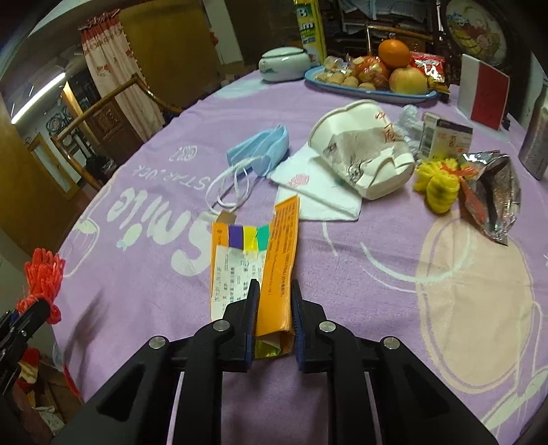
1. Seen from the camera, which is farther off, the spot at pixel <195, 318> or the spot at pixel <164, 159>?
The spot at pixel <164, 159>.
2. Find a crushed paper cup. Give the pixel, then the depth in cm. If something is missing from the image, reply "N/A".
<360, 151>, 16.9 cm
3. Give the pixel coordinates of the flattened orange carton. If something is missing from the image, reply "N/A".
<277, 246>
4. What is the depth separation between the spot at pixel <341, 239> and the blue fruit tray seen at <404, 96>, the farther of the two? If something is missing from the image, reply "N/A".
About 10.6 cm.
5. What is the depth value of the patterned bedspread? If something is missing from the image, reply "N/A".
N/A
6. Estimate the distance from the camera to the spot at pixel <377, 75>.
About 29.3 cm.
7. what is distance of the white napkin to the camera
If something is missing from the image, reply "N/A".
About 18.2 cm.
